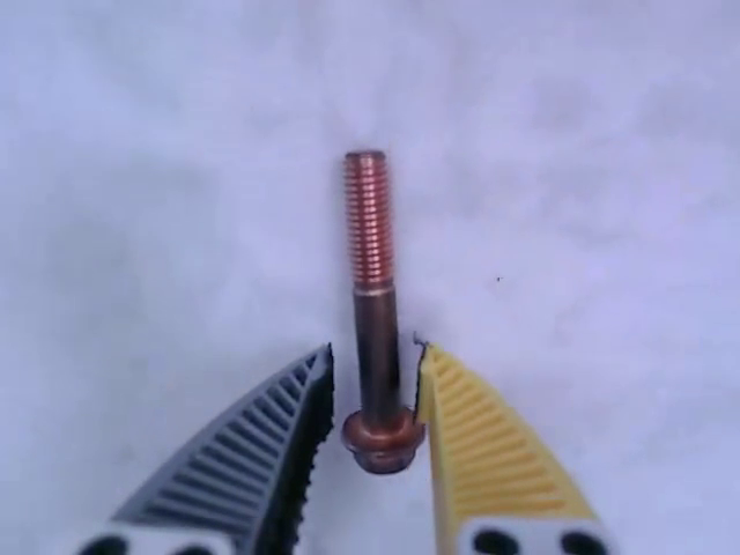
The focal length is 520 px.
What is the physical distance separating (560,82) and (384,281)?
0.054 meters

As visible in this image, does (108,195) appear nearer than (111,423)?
Yes

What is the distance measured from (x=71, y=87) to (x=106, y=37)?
0.014 metres

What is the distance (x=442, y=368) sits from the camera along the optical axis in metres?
0.115

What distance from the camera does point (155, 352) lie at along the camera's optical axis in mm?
137

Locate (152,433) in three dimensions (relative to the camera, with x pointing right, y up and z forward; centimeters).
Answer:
(-6.1, -4.3, 14.6)

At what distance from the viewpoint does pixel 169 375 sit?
5.47 inches

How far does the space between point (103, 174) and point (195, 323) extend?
41mm

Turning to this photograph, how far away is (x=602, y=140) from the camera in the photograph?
109 mm

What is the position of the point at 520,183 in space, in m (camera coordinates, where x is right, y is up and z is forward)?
(0.032, 0.021, 0.114)

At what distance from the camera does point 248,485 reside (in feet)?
0.283

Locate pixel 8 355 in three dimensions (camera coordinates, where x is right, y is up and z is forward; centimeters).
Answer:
(-9.8, -2.1, 14.1)

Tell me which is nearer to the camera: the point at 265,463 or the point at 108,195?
the point at 265,463

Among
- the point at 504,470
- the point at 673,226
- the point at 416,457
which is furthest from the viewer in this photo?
the point at 416,457

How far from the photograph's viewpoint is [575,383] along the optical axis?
0.421 feet

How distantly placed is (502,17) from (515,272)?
5.3 centimetres

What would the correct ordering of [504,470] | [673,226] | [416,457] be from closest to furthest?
1. [504,470]
2. [673,226]
3. [416,457]

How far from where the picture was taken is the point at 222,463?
3.57 inches

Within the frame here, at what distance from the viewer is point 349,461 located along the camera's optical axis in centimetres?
14.3

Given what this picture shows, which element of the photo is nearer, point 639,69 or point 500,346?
point 639,69

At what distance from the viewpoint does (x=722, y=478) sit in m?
0.132

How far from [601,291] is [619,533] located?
0.071 m

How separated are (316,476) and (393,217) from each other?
7.7cm
